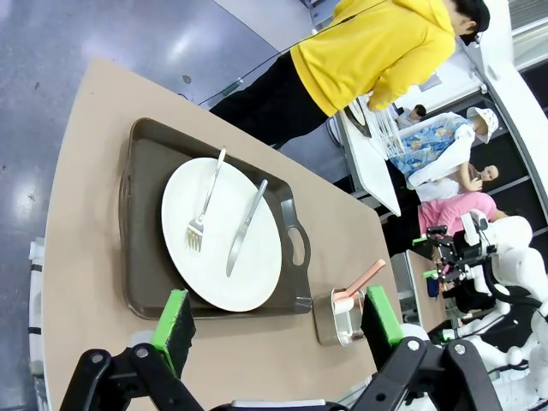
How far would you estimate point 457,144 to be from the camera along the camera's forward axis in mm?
1762

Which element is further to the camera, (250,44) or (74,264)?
(250,44)

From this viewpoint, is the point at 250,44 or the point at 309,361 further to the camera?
the point at 250,44

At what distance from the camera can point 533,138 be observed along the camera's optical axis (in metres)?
3.38

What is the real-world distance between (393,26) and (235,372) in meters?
1.03

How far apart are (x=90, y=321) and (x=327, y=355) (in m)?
0.50

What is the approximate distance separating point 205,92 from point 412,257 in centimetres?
187.4

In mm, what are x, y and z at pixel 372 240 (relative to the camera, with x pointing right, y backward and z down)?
(365, -1100, 110)

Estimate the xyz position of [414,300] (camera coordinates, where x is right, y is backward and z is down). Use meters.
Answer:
(0.979, -1.943, 0.629)

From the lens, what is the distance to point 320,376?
22.66 inches

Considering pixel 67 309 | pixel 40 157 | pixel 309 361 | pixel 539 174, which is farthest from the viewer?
pixel 539 174

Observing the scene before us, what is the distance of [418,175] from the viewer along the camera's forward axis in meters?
2.00

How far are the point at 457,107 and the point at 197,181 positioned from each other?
17.591 ft

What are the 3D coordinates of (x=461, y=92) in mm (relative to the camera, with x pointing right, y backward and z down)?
(3163, -4319, -1992)

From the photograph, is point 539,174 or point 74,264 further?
point 539,174

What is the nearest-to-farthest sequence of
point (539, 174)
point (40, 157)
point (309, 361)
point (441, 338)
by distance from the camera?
point (309, 361) < point (40, 157) < point (441, 338) < point (539, 174)

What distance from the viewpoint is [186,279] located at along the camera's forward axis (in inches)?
15.62

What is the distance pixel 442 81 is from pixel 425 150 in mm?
3602

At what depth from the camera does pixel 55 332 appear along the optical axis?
0.25 meters

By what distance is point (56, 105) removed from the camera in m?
1.09

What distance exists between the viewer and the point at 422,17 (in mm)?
788

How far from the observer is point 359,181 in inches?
53.80

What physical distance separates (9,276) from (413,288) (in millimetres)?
2235
